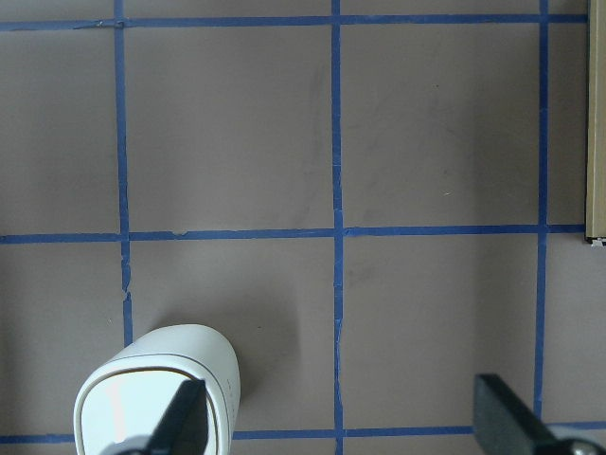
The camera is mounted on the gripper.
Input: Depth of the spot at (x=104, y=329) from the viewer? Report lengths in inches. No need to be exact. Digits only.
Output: 20
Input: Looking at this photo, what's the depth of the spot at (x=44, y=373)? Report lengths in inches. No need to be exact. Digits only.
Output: 20
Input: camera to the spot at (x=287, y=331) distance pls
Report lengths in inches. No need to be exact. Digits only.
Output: 20
